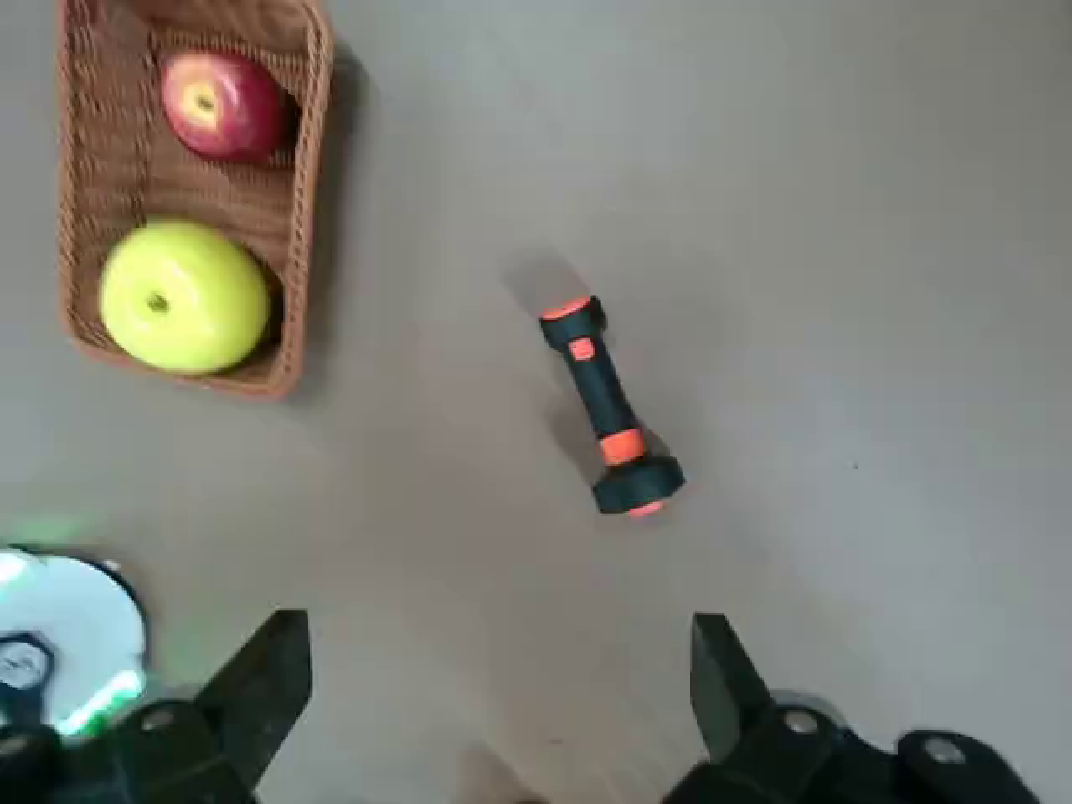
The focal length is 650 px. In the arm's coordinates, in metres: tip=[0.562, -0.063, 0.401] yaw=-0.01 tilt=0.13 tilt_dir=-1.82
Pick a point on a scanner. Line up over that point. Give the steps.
Scanner: at (603, 411)
Spot straight below the gripper: (551, 350)
Error right in the image: about 0.041 m
Error up in the image: about -0.036 m
Image right, in the arm's axes = (cos(yaw), sin(yaw)) = (cos(-0.01), sin(-0.01)) = (1.000, -0.010)
Image up, in the arm's axes = (-sin(yaw), cos(yaw)) = (0.010, 1.000)
Move = error right * image right + error up * image up = 0.041 * (1.000, -0.010) + (-0.036) * (0.010, 1.000) = (0.041, -0.036) m
Target = tip + move = (0.562, -0.063) + (0.041, -0.036) = (0.603, -0.099) m
Distance to move = sqrt(0.041^2 + (-0.036)^2) = 0.055 m
Lined up already (within 0.02 m)? 0.055 >= 0.02, so no
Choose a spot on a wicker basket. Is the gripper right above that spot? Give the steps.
Wicker basket: at (297, 218)
Spot straight below the gripper: (551, 350)
Error right in the image: about -0.182 m
Error up in the image: about 0.107 m
Image right, in the arm's axes = (cos(yaw), sin(yaw)) = (cos(-0.01), sin(-0.01)) = (1.000, -0.010)
Image up, in the arm's axes = (-sin(yaw), cos(yaw)) = (0.010, 1.000)
Move = error right * image right + error up * image up = -0.182 * (1.000, -0.010) + 0.107 * (0.010, 1.000) = (-0.181, 0.109) m
Target = tip + move = (0.562, -0.063) + (-0.181, 0.109) = (0.381, 0.046) m
Distance to move = sqrt((-0.181)^2 + 0.109^2) = 0.211 m
Lined up (within 0.02 m)? 0.211 >= 0.02, so no
